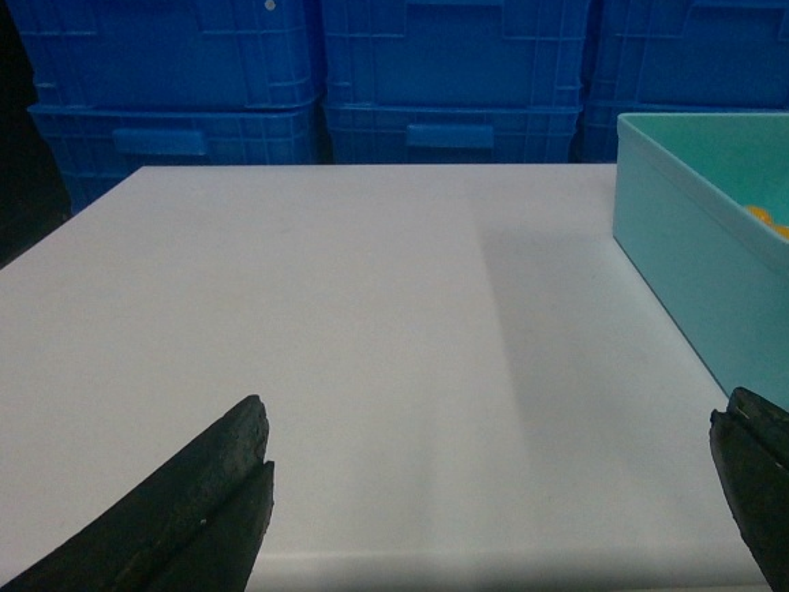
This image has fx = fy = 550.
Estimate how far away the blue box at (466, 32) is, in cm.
60.3
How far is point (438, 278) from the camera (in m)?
0.414
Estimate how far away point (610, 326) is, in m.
0.361
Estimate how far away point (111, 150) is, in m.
0.632
